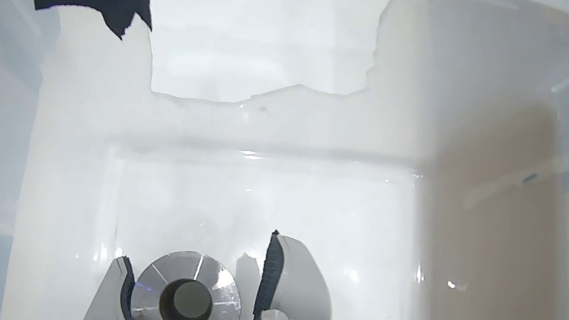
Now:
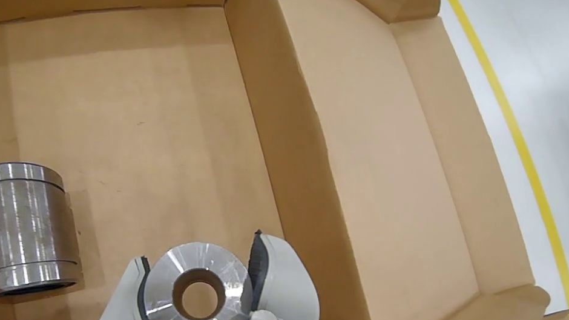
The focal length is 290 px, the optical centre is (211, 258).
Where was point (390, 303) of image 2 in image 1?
out of view
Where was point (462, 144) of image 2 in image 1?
out of view
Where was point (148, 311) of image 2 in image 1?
moved
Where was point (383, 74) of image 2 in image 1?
out of view
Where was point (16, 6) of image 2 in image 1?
out of view
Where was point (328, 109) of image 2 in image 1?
out of view
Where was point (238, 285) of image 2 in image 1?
moved
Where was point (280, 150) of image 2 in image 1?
out of view
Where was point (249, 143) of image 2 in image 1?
out of view
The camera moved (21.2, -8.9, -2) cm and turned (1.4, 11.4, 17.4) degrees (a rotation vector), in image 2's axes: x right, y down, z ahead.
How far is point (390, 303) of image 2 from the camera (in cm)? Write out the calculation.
Match in image 1: out of view, so can't triangulate
Depth by eye: about 17.0 cm
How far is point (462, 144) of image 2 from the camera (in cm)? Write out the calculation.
Match in image 1: out of view, so can't triangulate
Depth by eye: about 28.0 cm
